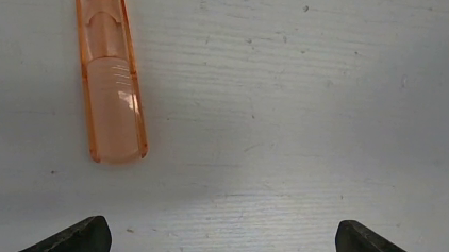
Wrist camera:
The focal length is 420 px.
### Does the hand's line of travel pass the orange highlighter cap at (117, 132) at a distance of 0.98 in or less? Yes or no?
No.

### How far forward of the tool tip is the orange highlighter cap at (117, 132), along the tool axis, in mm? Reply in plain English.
In the pointing direction, the distance still to close between the jaws and the orange highlighter cap at (117, 132) is 58 mm.

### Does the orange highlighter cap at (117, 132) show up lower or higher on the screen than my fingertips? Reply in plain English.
In the camera image, the orange highlighter cap at (117, 132) appears higher than the fingertips.

